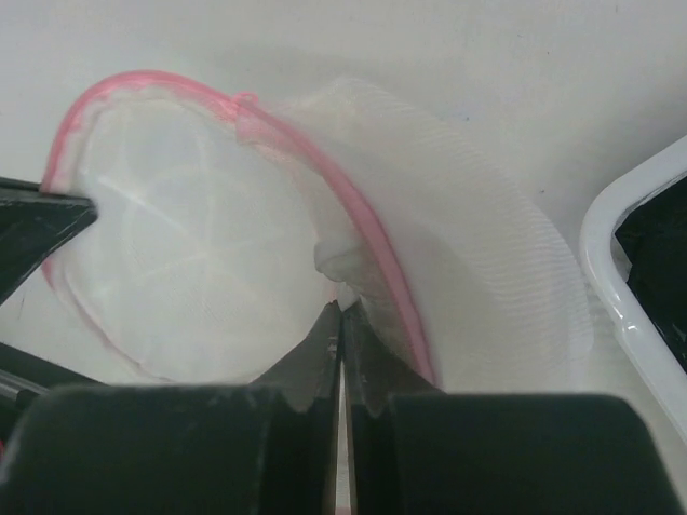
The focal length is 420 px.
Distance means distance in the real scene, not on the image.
- point <479, 39> to point <634, 193> dist: 0.179 metres
- front-most of point <634, 193>, point <479, 39>: point <634, 193>
- point <411, 94> ↔ point <573, 248> distance: 0.167 metres
- point <0, 138> depth value: 0.410 metres
- camera range to point <652, 118>: 0.292 metres
